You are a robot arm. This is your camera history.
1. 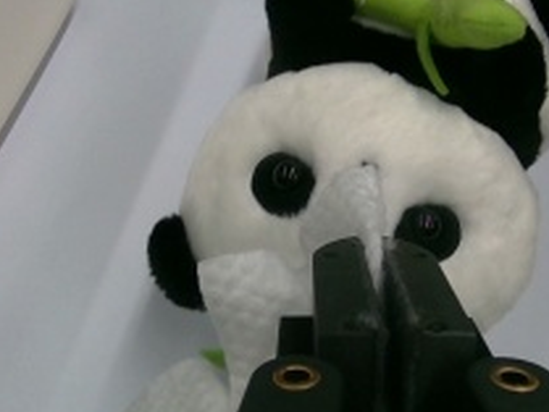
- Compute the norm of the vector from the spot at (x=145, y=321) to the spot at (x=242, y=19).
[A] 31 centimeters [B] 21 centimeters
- B
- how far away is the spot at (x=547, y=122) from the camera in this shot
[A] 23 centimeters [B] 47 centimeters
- A
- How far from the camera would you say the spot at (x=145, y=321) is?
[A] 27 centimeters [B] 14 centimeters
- A
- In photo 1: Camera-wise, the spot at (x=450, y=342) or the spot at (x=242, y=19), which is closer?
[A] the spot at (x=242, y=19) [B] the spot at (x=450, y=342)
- B
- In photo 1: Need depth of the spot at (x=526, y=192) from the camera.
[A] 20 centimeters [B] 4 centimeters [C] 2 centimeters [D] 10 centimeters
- A
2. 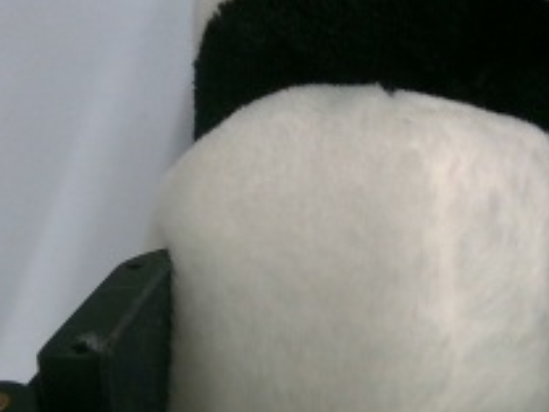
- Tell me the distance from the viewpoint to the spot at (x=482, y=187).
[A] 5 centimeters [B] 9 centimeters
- B
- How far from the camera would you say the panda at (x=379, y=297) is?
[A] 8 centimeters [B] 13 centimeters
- A
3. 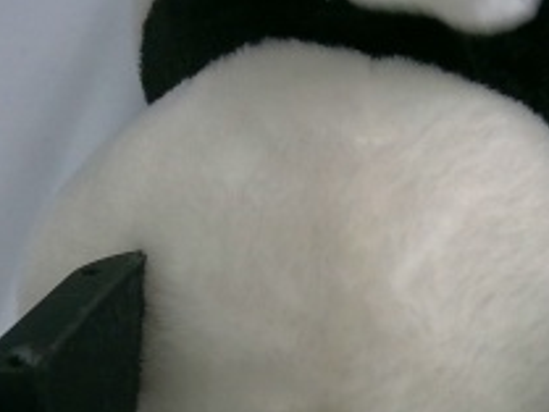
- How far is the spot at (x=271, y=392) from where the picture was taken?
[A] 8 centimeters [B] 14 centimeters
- A
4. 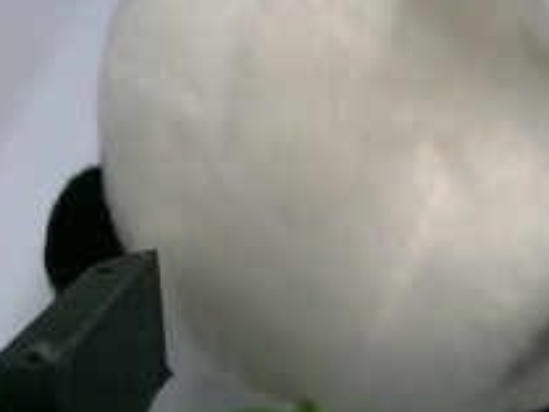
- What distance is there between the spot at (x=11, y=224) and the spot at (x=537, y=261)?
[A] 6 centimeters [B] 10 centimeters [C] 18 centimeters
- C
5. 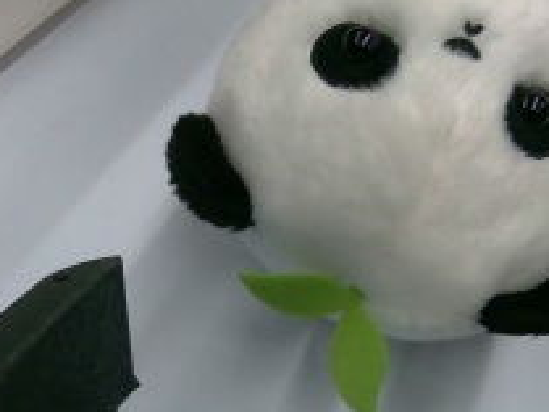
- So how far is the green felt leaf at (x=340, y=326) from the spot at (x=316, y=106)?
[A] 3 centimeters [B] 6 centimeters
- B
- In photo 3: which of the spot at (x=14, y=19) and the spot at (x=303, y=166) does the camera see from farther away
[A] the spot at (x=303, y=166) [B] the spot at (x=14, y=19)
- B
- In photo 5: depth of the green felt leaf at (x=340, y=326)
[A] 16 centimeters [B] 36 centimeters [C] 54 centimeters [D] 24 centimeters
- A
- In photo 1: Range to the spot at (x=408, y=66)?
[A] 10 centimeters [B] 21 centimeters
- B
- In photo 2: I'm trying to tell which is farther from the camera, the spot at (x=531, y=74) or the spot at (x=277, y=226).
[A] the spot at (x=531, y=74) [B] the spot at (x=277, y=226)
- A
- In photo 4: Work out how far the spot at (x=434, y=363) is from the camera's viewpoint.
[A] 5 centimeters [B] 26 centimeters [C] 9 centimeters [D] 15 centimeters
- C
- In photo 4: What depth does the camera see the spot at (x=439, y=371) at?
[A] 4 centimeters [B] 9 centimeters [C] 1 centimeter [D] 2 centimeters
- B
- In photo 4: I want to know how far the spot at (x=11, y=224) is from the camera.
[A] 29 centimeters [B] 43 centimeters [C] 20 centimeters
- C
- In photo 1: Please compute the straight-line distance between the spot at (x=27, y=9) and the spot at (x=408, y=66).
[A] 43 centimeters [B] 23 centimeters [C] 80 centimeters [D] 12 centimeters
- B
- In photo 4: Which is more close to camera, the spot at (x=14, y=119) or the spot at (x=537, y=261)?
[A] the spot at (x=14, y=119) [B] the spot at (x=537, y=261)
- B
